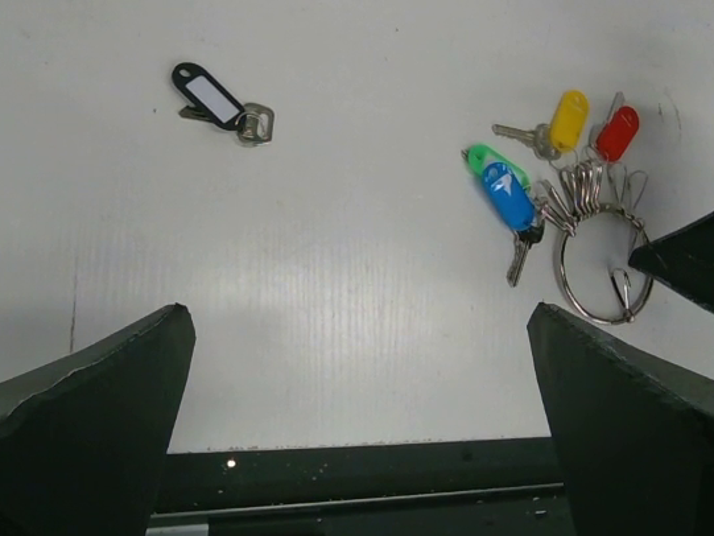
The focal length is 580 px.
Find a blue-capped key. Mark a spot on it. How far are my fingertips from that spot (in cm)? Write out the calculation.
Where the fingertips would meet: pixel (364, 317), depth ≈ 14.9 cm
Blue-capped key: pixel (508, 197), depth ≈ 36.6 cm
Forward = object depth - fingertip depth = 36.6 - 14.9 = 21.7 cm
Right of the fingertips ≈ 9.0 cm
Down from the fingertips ≈ -4.9 cm
Total distance = √(forward² + right² + down²) = √(21.7² + 9.0² + (-4.9)²) = 24.0 cm
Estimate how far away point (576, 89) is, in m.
0.405
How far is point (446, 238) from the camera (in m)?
0.363
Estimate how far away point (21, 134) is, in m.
0.295
